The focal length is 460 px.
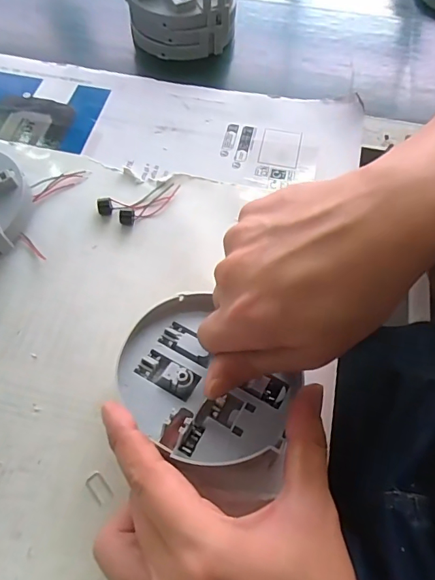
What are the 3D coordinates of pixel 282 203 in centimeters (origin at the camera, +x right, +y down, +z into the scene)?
(3.3, -4.4, 23.2)

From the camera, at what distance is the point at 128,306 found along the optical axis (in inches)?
12.05

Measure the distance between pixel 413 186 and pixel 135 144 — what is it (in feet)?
0.79

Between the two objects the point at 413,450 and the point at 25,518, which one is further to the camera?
the point at 413,450

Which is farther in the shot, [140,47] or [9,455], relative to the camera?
[140,47]

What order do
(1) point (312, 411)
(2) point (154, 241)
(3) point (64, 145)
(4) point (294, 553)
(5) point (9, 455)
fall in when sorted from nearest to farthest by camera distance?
(4) point (294, 553)
(1) point (312, 411)
(5) point (9, 455)
(2) point (154, 241)
(3) point (64, 145)

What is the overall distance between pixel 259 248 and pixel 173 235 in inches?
5.05

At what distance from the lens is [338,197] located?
0.714ft

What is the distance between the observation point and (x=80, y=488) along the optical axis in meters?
0.26

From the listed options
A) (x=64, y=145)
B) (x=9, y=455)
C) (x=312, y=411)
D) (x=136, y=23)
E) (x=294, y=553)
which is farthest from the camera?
(x=136, y=23)

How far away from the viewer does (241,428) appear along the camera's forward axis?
0.25 m

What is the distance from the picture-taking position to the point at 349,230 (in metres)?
0.21

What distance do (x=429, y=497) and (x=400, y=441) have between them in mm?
45

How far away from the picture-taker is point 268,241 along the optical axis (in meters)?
0.22

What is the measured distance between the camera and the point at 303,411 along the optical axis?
0.776ft

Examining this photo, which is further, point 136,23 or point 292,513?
point 136,23

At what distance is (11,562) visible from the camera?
0.24m

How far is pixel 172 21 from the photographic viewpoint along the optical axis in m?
0.41

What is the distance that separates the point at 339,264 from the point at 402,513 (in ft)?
0.83

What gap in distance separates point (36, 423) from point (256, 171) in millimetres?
241

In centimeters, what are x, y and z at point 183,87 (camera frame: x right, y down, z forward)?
(-3.0, -18.3, 40.8)

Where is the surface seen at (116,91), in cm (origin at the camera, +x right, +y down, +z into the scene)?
(-9.0, -17.7, 40.1)

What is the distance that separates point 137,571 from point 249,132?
32.0cm
